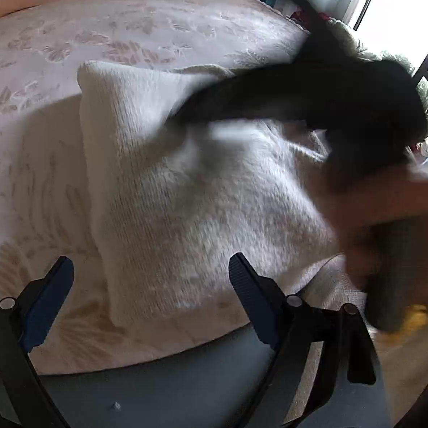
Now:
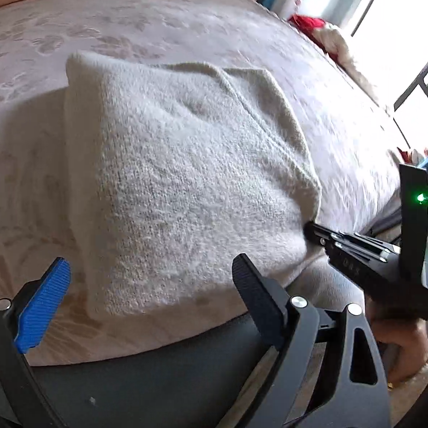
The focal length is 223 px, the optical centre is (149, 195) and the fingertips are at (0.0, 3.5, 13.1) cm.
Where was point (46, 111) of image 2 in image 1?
[61, 120]
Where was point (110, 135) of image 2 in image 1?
[125, 144]
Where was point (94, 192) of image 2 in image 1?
[111, 200]
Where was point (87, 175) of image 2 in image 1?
[104, 184]
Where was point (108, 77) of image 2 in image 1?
[118, 86]
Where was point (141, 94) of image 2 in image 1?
[153, 100]
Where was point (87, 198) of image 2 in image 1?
[106, 206]
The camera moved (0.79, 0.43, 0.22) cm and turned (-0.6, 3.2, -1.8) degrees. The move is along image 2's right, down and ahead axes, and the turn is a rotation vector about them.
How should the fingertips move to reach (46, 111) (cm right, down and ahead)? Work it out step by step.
Match in image 1: (61, 120)
Lens distortion: too large to triangulate
Depth ≈ 23.9 cm
Right of the camera ≈ -12.6 cm
Down from the camera ≈ -10.2 cm
From the fingertips = (right, down, depth) − fingertips = (-12.6, -10.2, 23.9) − (0.0, 3.5, 13.1) = (-12.6, -13.7, 10.8) cm
Between the fingers? no
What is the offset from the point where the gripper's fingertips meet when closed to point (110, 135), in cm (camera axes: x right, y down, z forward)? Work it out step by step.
Match in image 1: (125, 144)
Lens distortion: too large to triangulate
Depth ≈ 14.9 cm
Right of the camera = (x − centre x) × depth / focal length = (110 − 149) × 14.9 / 223 = -2.6 cm
Down from the camera = (y − centre y) × depth / focal length = (135 − 195) × 14.9 / 223 = -4.0 cm
From the fingertips = (right, down, depth) − fingertips = (-2.6, -4.0, 14.9) − (0.0, 3.5, 13.1) = (-2.6, -7.5, 1.8) cm
Between the fingers? no
